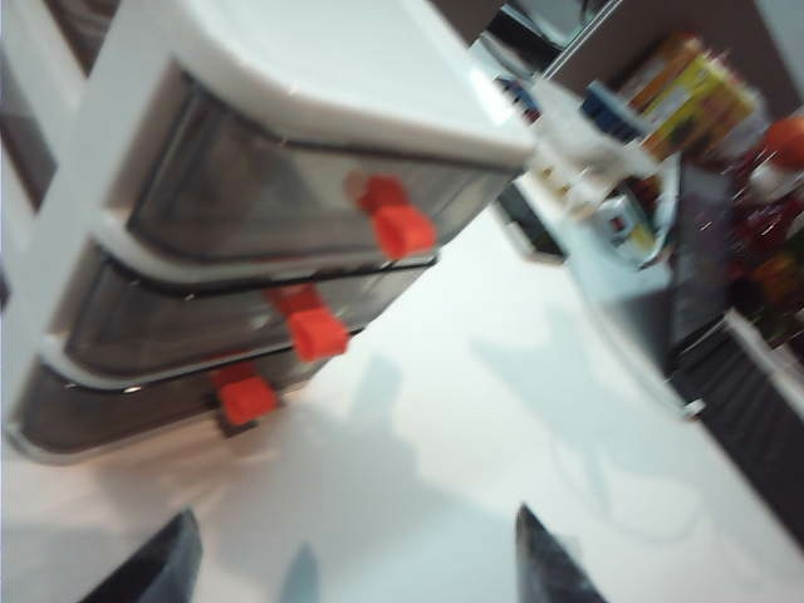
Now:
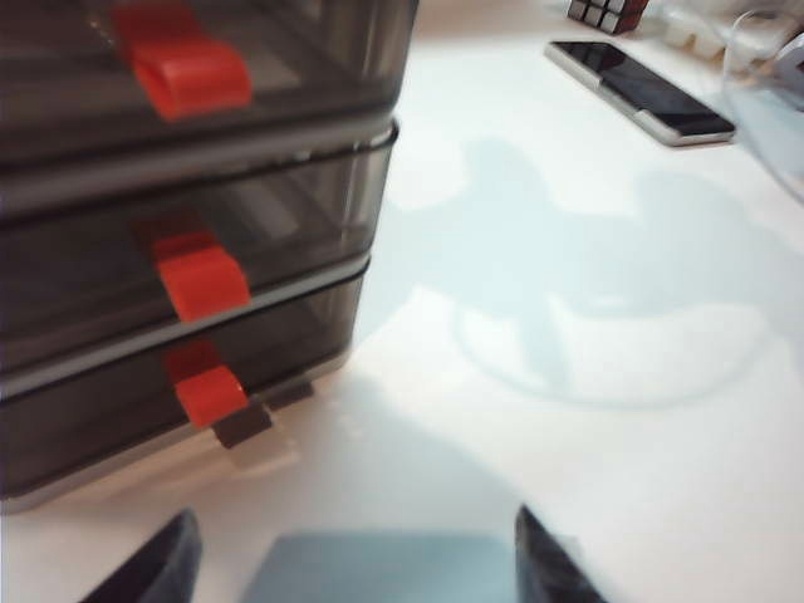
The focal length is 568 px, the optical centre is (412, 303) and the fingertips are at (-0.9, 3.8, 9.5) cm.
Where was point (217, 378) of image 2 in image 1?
[254, 389]
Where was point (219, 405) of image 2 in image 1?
[254, 408]
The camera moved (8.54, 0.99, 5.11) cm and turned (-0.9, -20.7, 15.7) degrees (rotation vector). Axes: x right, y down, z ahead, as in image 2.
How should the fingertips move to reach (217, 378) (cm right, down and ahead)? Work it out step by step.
Match in image 1: (254, 389)
Lens distortion: small
With the camera's turn undone = (254, 389) rotated by (0.9, 20.7, -15.7) degrees = (488, 389)
Parallax in x = 488 - 217 = 271 px
Pixels from centre = 488 - 412 = 76 px
Depth = (focal length * move right - pixels from centre * move ahead) / parallax = (568 * 8.54 - 76 * 5.11) / 271 = (4850.72 - 388.36) / 271 = 4462.36 / 271 = 16.5 cm
Right of the camera = (x - centre x) * depth / focal length = (217 - 412) * 16.5 / 568 = -5.7 cm
Down from the camera = (y - centre y) * depth / focal length = (378 - 303) * 16.5 / 568 = 2.2 cm
From the fingertips = (right, down, depth) - fingertips = (-5.7, 2.2, 16.5) - (-0.9, 3.8, 9.5) = (-4.8, -1.6, 7.0) cm
Between the fingers? no
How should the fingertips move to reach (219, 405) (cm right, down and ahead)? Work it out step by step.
Match in image 1: (254, 408)
Lens distortion: small
With the camera's turn undone = (254, 408) rotated by (0.9, 20.7, -15.7) degrees = (493, 406)
Parallax in x = 493 - 219 = 274 px
Pixels from centre = 493 - 412 = 81 px
Depth = (focal length * move right - pixels from centre * move ahead) / parallax = (568 * 8.54 - 81 * 5.11) / 274 = (4850.72 - 413.91) / 274 = 4436.81 / 274 = 16.2 cm
Right of the camera = (x - centre x) * depth / focal length = (219 - 412) * 16.2 / 568 = -5.5 cm
Down from the camera = (y - centre y) * depth / focal length = (405 - 303) * 16.2 / 568 = 2.9 cm
From the fingertips = (right, down, depth) - fingertips = (-5.5, 2.9, 16.2) - (-0.9, 3.8, 9.5) = (-4.6, -0.9, 6.7) cm
Between the fingers? no
